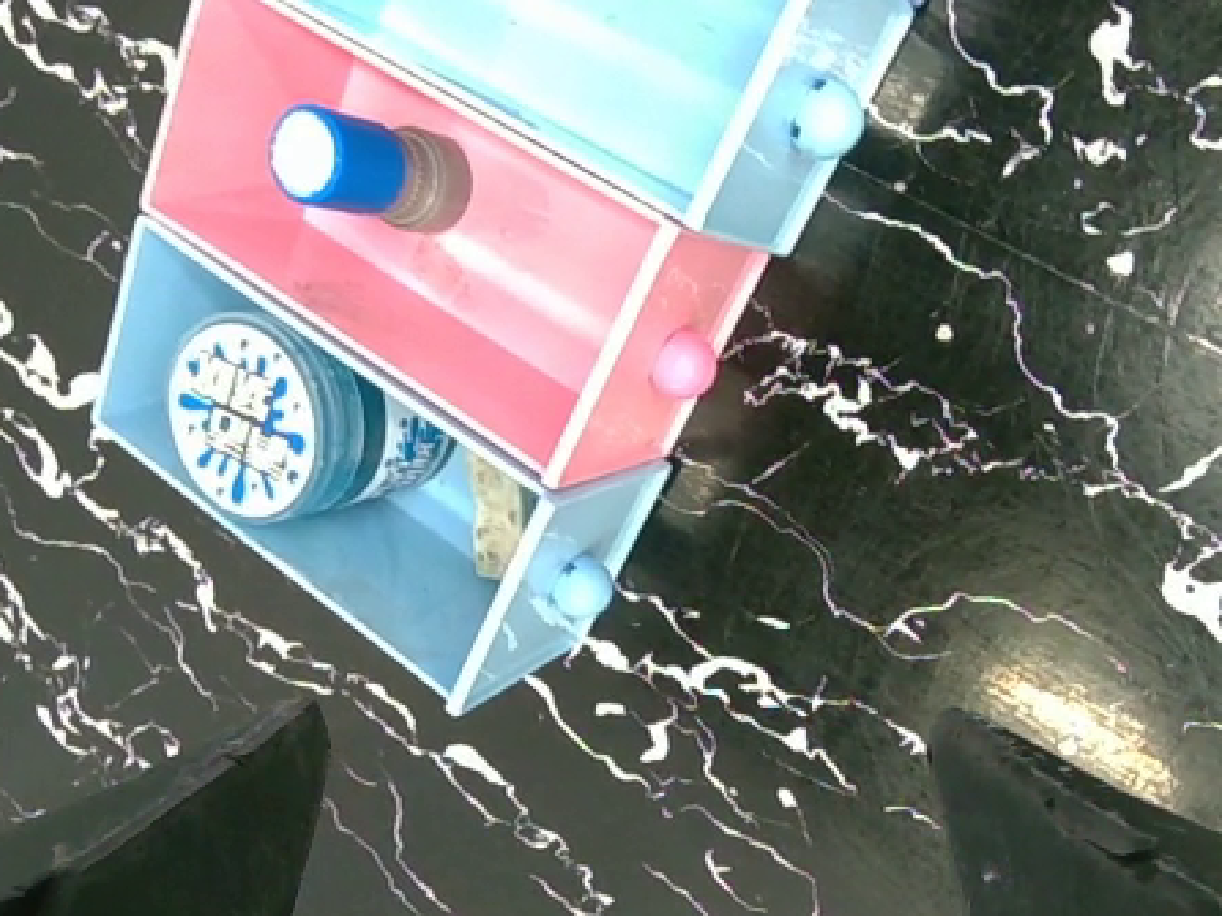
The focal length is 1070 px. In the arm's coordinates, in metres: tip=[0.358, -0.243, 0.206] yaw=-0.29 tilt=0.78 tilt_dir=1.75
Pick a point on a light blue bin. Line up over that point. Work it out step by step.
Light blue bin: at (701, 61)
Going straight down, the gripper lands at: (894, 545)
Offset right in the image ~ -0.062 m
Offset up in the image ~ 0.141 m
Image right, in the arm's axes = (cos(yaw), sin(yaw)) = (cos(-0.29), sin(-0.29)) = (0.958, -0.286)
Image up, in the arm's axes = (-sin(yaw), cos(yaw)) = (0.286, 0.958)
Move = offset right * image right + offset up * image up = -0.062 * (0.958, -0.286) + 0.141 * (0.286, 0.958) = (-0.019, 0.153) m
Target = tip + move = (0.358, -0.243) + (-0.019, 0.153) = (0.339, -0.090) m
Length of the move = sqrt((-0.019)**2 + 0.153**2) = 0.154 m
Lined up before the move (within 0.02 m)? 0.154 >= 0.02, so no
